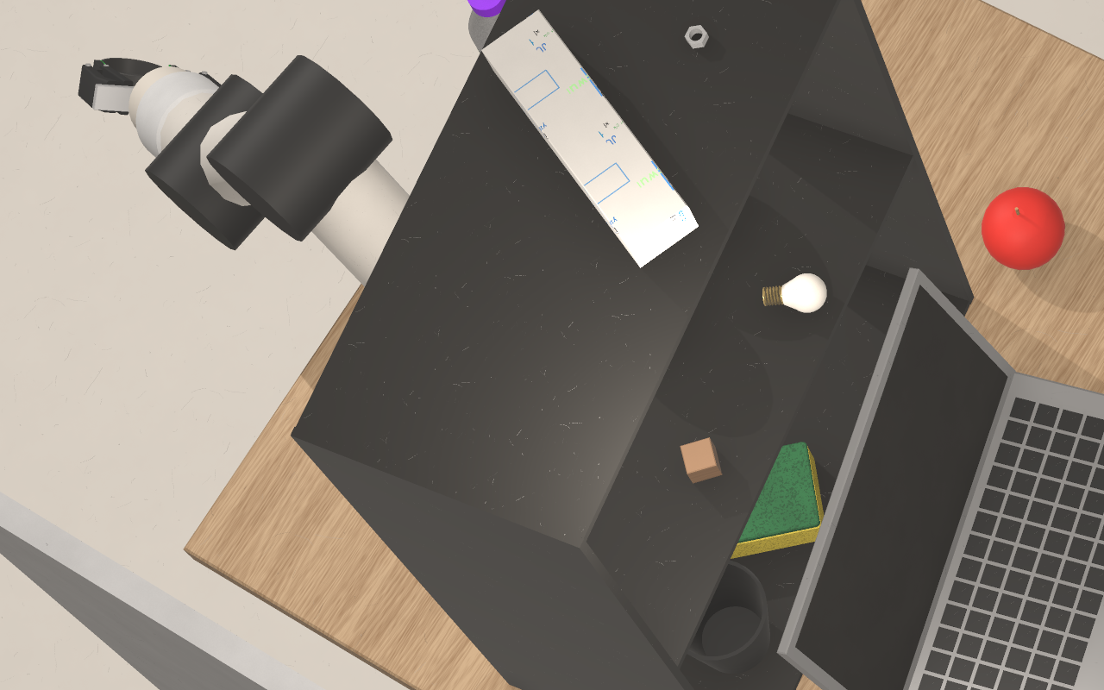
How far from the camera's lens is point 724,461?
9.147 feet

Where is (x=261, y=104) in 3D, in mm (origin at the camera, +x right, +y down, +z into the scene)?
(-207, -171, 2847)

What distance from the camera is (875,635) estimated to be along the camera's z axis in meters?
2.93

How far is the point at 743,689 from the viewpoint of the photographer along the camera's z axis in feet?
9.92

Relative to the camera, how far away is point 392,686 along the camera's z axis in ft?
13.33

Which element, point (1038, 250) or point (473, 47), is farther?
point (473, 47)

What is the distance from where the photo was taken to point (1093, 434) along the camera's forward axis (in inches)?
119.02

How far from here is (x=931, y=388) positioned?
295.2 centimetres

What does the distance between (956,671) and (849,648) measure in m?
0.12

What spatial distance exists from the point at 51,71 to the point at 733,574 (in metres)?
1.66

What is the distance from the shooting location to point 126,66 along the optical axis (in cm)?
327.2

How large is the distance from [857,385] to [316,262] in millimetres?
1273

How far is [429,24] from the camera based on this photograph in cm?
433.0

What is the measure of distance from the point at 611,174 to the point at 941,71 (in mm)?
706

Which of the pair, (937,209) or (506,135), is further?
(937,209)

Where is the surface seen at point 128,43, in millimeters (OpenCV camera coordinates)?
(-468, -333, 4412)

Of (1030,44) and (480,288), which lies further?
(1030,44)
